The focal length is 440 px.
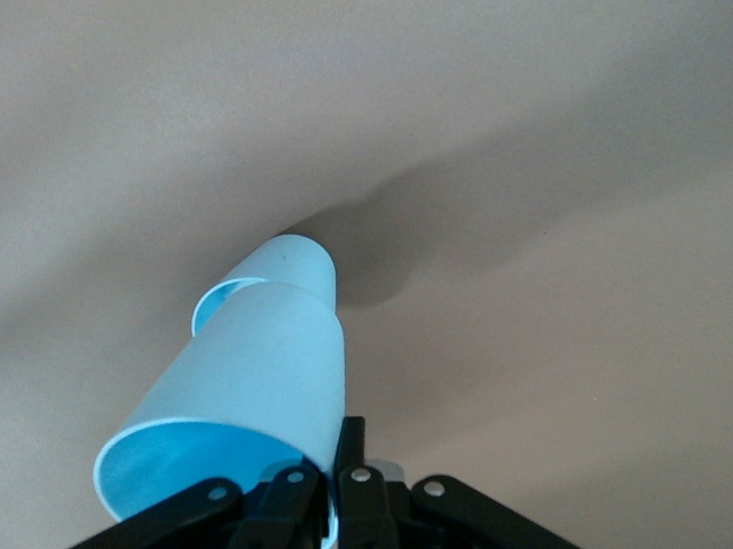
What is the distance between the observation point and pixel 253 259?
0.24m

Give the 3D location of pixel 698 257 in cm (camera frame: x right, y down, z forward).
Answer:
(21.2, -1.2, 28.3)

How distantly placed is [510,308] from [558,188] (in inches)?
3.49

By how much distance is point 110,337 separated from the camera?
1.091 ft

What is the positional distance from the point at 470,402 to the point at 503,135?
207mm

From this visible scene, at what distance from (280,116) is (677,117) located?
223mm

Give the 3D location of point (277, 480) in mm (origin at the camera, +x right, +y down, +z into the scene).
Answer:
(-24, 54, 116)

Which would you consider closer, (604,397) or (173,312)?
(173,312)

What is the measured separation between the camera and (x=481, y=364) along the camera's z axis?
335 mm

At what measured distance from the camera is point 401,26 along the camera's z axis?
23.3cm

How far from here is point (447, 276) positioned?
301 mm

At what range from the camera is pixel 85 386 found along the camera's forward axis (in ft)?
1.17

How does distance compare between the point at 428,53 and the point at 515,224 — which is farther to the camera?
the point at 515,224

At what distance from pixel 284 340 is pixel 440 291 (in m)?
0.17

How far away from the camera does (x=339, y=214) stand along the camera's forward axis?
0.28 meters

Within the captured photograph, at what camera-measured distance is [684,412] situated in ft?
1.13

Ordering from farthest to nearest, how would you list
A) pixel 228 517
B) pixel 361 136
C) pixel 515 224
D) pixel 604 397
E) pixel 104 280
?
pixel 604 397 → pixel 104 280 → pixel 515 224 → pixel 361 136 → pixel 228 517

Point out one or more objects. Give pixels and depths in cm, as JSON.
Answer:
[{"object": "held cup", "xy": [247, 388], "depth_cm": 12.5}]
